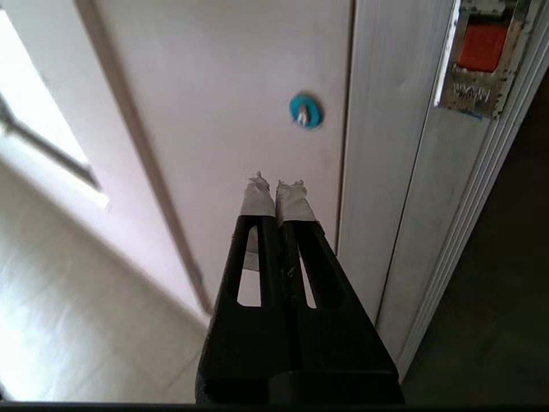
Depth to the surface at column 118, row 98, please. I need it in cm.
76 cm
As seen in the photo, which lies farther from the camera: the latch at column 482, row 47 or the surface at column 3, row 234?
the surface at column 3, row 234
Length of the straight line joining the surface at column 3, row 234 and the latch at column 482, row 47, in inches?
101 in
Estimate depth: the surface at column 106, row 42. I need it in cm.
68 cm
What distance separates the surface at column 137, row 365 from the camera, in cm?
148 cm
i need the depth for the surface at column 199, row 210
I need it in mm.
896 mm
